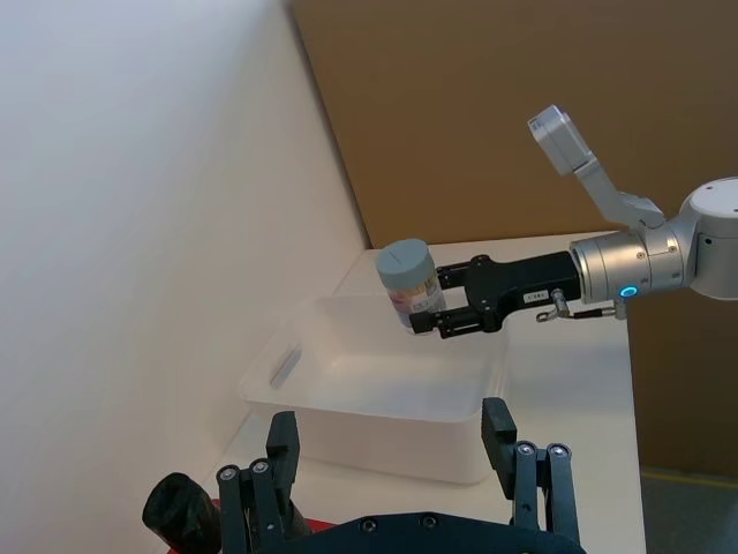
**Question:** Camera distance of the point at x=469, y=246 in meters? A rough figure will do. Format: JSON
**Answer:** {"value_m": 0.89}

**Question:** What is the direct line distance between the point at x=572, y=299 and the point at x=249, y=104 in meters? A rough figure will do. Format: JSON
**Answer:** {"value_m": 0.54}

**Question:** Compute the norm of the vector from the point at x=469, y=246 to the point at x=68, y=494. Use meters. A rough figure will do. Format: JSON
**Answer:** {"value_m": 0.72}

